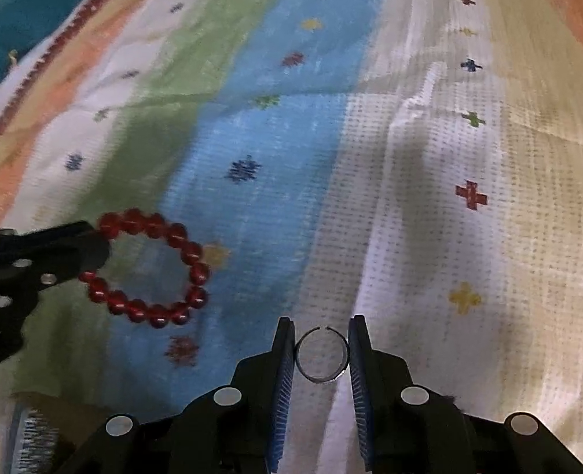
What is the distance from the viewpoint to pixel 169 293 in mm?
205

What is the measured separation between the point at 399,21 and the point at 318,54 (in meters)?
0.081

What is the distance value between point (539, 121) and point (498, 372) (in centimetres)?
16.4

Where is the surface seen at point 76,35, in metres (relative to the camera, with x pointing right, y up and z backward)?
(-0.378, 0.343, -0.455)

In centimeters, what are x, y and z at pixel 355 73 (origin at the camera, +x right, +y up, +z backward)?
(4.5, 12.0, -23.9)

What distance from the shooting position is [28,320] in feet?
0.705

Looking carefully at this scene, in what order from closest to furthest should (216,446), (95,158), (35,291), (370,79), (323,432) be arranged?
(216,446) → (35,291) → (323,432) → (370,79) → (95,158)

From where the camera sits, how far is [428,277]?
0.166 meters

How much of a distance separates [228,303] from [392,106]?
0.160m

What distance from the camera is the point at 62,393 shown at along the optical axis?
0.615ft

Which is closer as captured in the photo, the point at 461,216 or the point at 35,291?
the point at 35,291

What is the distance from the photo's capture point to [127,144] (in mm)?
274

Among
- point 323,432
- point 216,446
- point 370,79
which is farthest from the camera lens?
point 370,79

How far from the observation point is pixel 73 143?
0.298 m

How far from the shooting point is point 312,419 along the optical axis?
0.155 meters

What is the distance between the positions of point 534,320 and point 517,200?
0.068 meters

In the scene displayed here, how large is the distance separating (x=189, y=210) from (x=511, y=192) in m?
0.198

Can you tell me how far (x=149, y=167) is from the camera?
0.255 m

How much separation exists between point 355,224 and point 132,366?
156 mm

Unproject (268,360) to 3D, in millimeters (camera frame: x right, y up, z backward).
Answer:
(-7, -34, -96)

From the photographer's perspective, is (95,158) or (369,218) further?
(95,158)

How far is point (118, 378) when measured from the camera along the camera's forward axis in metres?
0.188

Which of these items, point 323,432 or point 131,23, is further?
point 131,23
